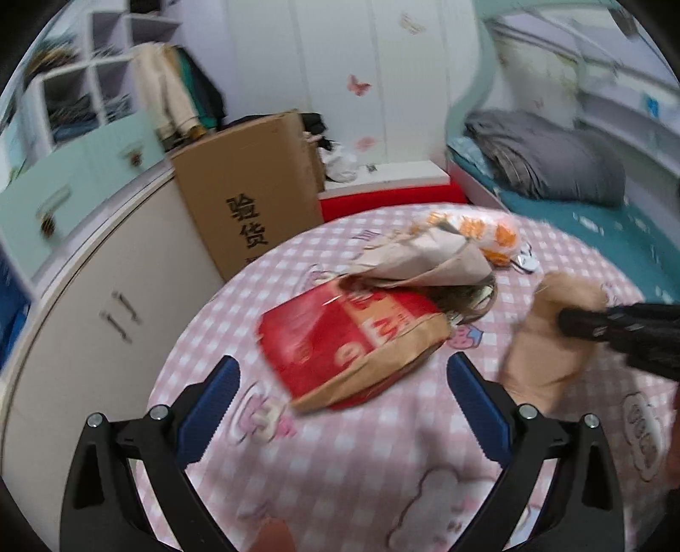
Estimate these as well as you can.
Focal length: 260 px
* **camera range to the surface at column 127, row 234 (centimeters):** 54.5
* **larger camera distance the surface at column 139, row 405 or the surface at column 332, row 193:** surface at column 332, row 193
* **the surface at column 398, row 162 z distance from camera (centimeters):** 139.7
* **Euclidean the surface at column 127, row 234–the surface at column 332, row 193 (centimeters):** 92.0
